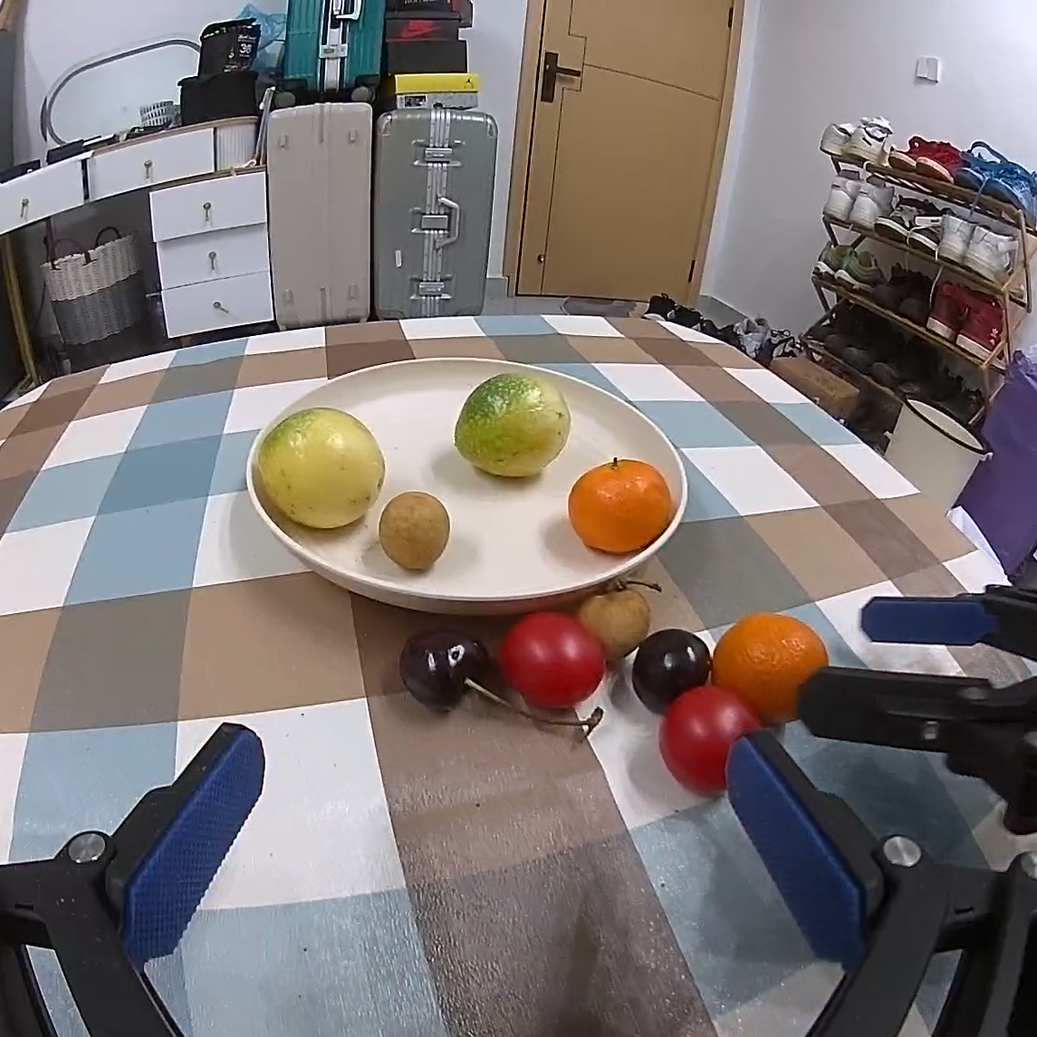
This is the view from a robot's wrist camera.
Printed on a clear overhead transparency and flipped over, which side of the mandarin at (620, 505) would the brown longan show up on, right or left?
right
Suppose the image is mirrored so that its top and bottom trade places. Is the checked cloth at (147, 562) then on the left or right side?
left
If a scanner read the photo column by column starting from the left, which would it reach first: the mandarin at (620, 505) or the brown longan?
the brown longan
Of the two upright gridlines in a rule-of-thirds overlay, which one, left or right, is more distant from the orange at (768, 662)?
left
